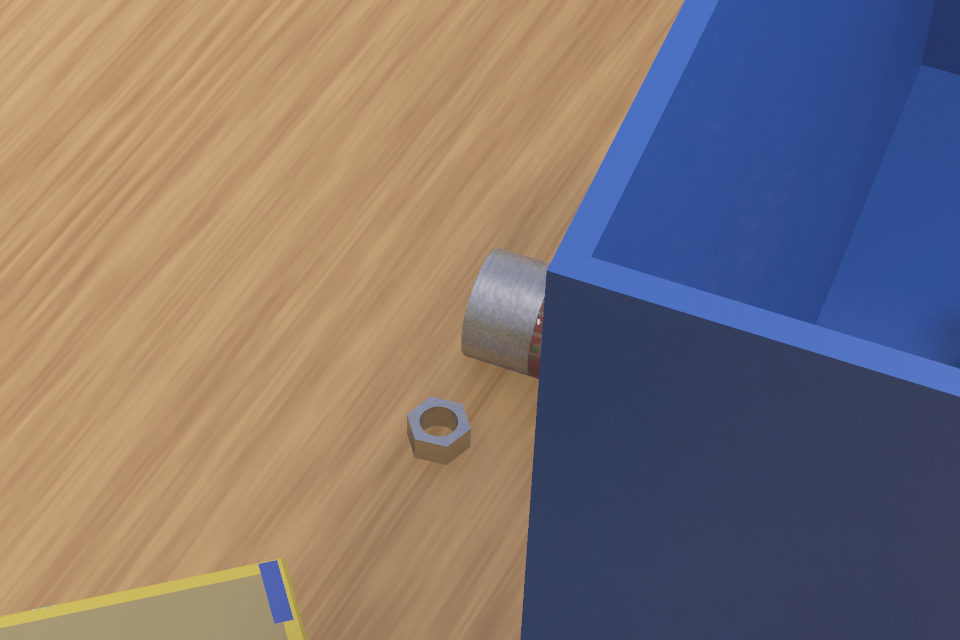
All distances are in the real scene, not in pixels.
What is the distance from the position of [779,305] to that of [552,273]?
212 mm

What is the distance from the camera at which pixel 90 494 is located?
0.561 metres

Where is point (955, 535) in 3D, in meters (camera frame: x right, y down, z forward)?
(0.059, 0.027, 0.317)

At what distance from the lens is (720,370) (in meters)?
0.312

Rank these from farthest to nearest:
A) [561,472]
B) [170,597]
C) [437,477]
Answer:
[437,477], [170,597], [561,472]

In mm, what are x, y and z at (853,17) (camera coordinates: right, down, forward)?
(72, -58, 491)

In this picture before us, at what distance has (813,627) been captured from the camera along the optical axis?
1.120 ft

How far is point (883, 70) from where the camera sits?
0.572 metres

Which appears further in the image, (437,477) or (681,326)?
(437,477)

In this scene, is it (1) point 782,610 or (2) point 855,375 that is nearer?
(2) point 855,375

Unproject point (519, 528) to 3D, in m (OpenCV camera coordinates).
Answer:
(0.009, 0.046, 0.558)

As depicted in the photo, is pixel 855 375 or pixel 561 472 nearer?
pixel 855 375

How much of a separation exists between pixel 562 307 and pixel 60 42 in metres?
0.370

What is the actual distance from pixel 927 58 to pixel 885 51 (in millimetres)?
94

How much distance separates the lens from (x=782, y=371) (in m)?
0.307

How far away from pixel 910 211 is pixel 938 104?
0.130ft

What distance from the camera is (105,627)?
0.450 meters

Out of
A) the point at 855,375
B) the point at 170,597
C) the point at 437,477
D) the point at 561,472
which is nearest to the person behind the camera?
the point at 855,375

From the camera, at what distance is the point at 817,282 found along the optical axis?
22.54 inches

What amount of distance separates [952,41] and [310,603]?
229 millimetres

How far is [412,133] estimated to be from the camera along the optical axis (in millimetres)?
639

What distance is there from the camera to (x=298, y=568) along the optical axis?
1.803 ft

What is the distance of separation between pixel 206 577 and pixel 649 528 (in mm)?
139
